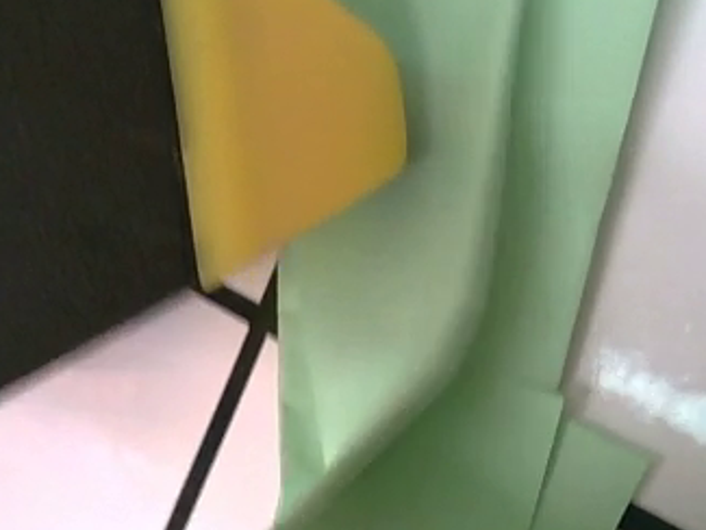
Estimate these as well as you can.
The point at column 16, row 455 lies at roughly 0.160 meters from the camera.
Looking through the camera, the point at column 522, row 250 is about 0.115 meters away.
From where the picture was taken, the point at column 142, row 520 is about 0.140 meters away.
